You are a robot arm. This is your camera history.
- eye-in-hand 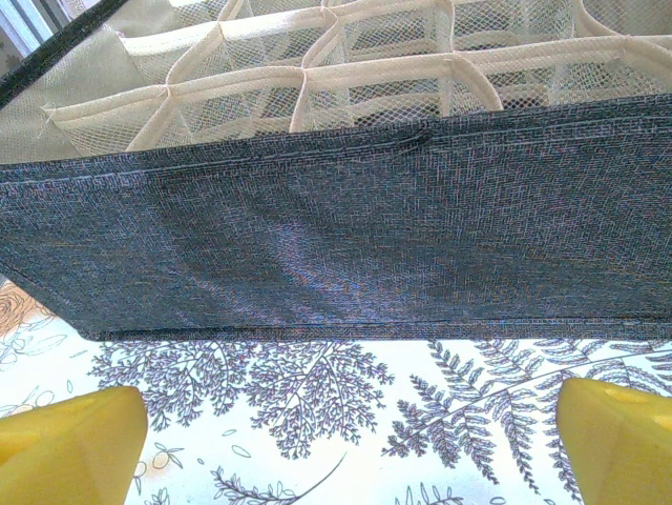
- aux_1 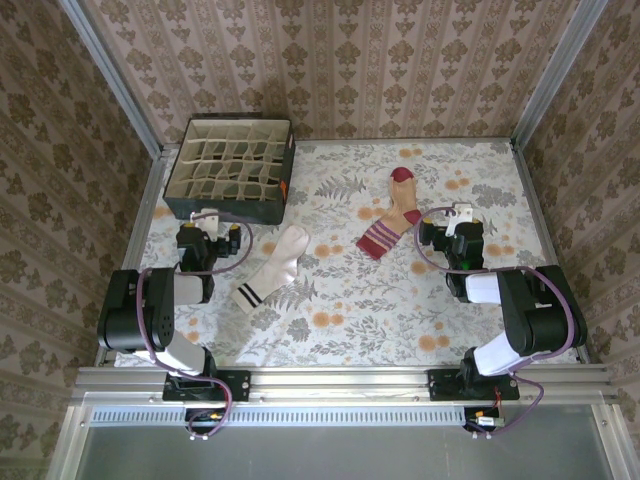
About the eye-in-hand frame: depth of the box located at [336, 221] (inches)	5
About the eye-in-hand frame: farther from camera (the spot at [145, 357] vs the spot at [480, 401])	spot at [145, 357]
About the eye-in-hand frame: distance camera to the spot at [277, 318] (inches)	7
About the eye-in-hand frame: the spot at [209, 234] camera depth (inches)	5
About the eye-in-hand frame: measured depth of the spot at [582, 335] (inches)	7
